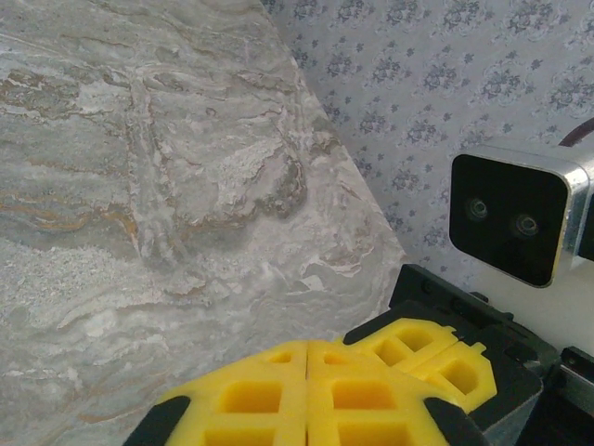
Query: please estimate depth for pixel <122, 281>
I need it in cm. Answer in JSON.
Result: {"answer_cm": 29.4}
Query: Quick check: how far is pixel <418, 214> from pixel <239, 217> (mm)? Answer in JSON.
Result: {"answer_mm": 331}
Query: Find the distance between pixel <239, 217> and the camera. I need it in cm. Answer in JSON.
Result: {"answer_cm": 40.2}
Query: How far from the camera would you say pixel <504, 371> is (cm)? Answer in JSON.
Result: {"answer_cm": 10.5}
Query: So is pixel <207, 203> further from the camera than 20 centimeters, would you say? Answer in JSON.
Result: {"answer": true}
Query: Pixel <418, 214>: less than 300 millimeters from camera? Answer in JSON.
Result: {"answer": false}
